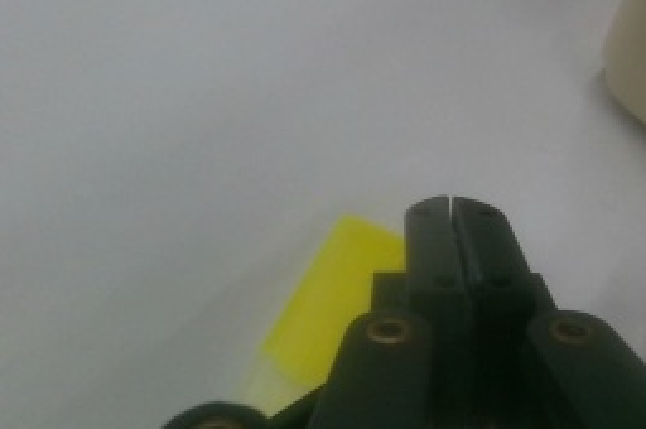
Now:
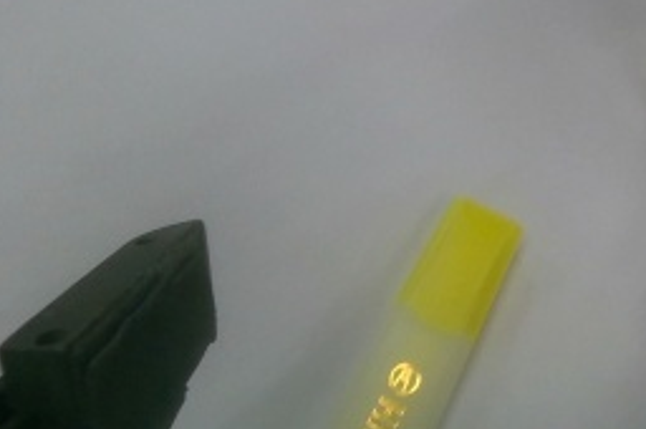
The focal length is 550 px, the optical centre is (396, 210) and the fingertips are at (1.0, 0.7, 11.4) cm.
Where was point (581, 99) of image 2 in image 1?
[505, 90]
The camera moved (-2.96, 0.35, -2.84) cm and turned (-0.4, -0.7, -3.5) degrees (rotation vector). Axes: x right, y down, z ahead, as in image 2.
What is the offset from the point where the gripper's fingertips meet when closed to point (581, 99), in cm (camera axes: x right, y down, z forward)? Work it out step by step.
Same point in image 1: (505, 90)
Lens distortion: small
Corrected for the turn = (505, 90) rotated by (0.4, 0.7, 3.5) degrees = (519, 93)
Shift in x = 519 − 581 = -62 px
Pixels from centre = 519 − 396 = 123 px
Depth = (focal length × move right − pixels from centre × move ahead) ÷ shift = (550 × (-2.96) − 123 × (-2.84)) ÷ (-62) = (-1628 − (-349.32)) ÷ (-62) = -1278.68 ÷ (-62) = 20.6 cm
Right of the camera = (x − centre x) × depth ÷ focal length = (581 − 396) × 20.6 ÷ 550 = 6.9 cm
Down from the camera = (y − centre y) × depth ÷ focal length = (99 − 210) × 20.6 ÷ 550 = -4.2 cm
From the fingertips = (right, down, depth) − fingertips = (6.9, -4.2, 20.6) − (1.0, 0.7, 11.4) = (5.9, -4.9, 9.2) cm
Would the fingertips close on that exact spot? no
